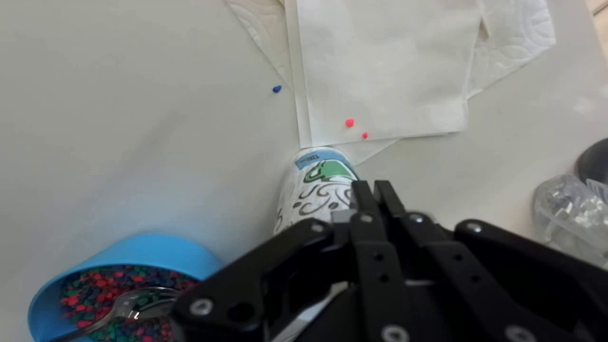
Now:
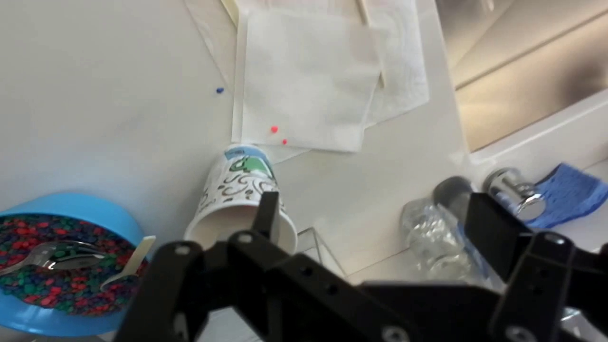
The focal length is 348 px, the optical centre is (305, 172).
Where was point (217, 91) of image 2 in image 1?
[274, 90]
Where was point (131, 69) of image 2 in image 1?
[174, 85]
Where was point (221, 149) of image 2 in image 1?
[290, 159]
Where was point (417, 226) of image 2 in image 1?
[559, 210]
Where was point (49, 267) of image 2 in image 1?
[135, 317]
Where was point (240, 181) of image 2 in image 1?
[319, 193]
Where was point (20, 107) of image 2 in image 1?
[74, 152]
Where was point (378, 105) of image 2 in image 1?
[482, 64]
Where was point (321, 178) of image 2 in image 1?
[417, 174]
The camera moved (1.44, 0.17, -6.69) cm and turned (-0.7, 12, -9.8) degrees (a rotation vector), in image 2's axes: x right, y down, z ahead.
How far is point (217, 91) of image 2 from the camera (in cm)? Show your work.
Match in image 1: (274, 90)
Lens distortion: small
Corrected for the turn = (274, 90) rotated by (0.7, -12, 9.8) degrees = (214, 72)
Shift in y = 72 - 91 = -19 px
Pixels from centre = 72 - 172 = -100 px
Depth = (focal length * move down - pixels from centre * move ahead) / shift = (348 * 0.17 - (-100) * (-6.69)) / (-19) = (59.16 - 669) / (-19) = -609.84 / (-19) = 32.1 cm
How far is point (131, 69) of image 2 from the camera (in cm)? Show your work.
Match in image 1: (174, 85)
Lens distortion: small
Corrected for the turn = (174, 85) rotated by (0.7, -12, 9.8) degrees = (102, 41)
Shift in x = 102 - 131 = -29 px
Pixels from centre = 102 - 305 = -203 px
Depth = (focal length * move right - pixels from centre * move ahead) / shift = (348 * 1.44 - (-203) * (-6.69)) / (-29) = (501.12 - 1358.07) / (-29) = -856.95 / (-29) = 29.6 cm
